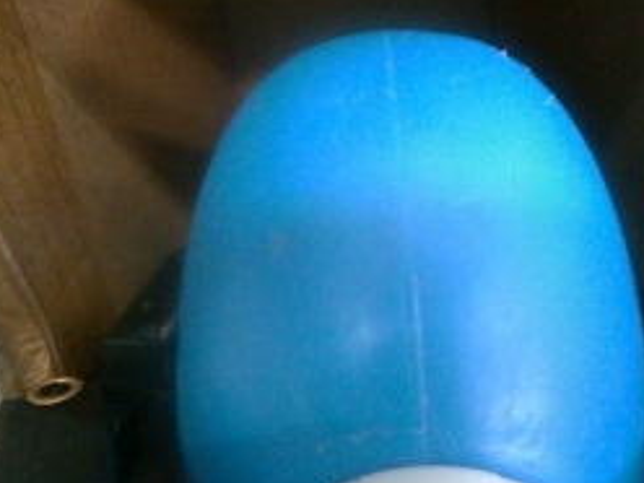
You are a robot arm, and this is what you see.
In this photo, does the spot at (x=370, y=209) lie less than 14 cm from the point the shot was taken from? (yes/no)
yes
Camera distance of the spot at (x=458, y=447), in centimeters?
6.2 cm
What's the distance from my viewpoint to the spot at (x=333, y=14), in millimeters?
191 mm
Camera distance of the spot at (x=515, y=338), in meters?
0.064 m
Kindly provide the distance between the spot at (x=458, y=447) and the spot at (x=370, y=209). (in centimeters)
2.9 cm
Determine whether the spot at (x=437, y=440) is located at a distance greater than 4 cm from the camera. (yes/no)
yes
